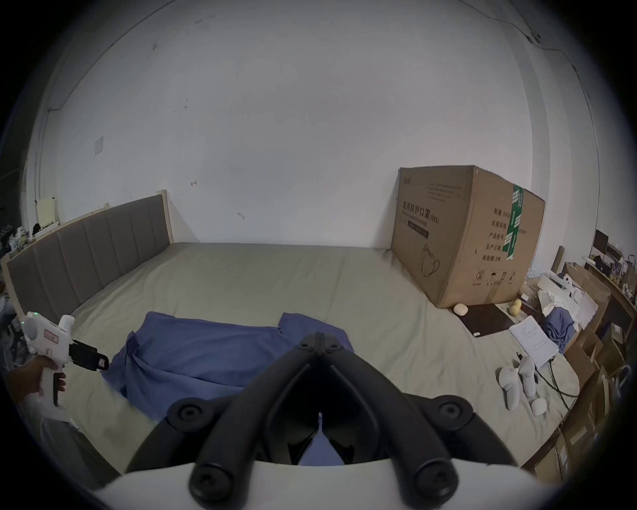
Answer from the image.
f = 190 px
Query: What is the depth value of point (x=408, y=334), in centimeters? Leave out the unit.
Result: 46.9
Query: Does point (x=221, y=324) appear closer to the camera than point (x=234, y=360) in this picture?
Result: No
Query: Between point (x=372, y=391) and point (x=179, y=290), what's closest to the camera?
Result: point (x=372, y=391)
